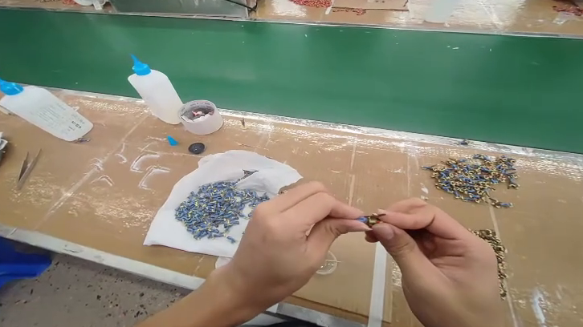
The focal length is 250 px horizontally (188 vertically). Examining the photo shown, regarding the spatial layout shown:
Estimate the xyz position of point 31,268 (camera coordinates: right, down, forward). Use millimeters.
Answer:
(-1110, 589, 1084)

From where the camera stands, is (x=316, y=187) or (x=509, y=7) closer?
(x=316, y=187)

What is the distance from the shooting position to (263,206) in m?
0.194

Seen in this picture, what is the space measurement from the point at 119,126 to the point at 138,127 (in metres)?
0.049

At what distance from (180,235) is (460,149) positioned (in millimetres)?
556

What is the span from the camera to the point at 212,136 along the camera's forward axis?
0.529 metres

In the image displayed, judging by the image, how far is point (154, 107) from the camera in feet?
1.580

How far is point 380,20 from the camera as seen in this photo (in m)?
0.870

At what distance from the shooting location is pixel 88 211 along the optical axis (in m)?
0.440

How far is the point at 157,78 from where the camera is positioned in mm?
438

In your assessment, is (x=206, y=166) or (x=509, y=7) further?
(x=509, y=7)

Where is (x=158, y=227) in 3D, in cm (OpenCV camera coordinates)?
(-21.5, 13.4, 41.3)

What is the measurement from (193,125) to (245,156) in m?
0.156

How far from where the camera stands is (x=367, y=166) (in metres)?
0.503

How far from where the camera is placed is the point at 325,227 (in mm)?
208

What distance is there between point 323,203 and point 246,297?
0.099 metres

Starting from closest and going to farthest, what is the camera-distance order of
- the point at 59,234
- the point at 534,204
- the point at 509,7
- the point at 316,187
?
the point at 316,187, the point at 59,234, the point at 534,204, the point at 509,7

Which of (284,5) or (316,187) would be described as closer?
(316,187)

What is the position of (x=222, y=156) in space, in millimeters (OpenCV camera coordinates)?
(-126, -17, 455)

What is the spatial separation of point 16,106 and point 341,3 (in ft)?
3.790

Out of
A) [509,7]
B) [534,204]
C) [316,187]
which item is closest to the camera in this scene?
[316,187]

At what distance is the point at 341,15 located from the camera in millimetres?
899

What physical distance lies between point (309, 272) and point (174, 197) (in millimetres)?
329
